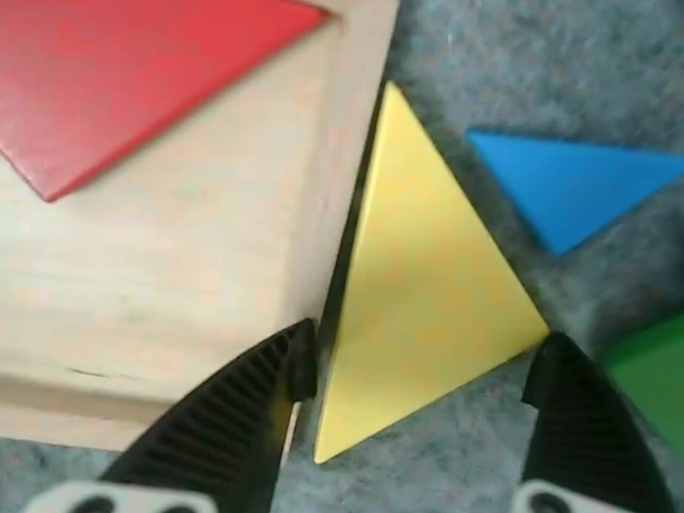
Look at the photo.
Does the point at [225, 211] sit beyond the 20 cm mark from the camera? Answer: nope
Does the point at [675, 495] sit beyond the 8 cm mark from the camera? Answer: yep
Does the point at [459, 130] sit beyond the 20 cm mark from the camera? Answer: nope
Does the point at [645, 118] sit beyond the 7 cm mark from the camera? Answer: yep
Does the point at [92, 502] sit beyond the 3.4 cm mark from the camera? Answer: yep
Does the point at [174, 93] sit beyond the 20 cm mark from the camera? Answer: nope
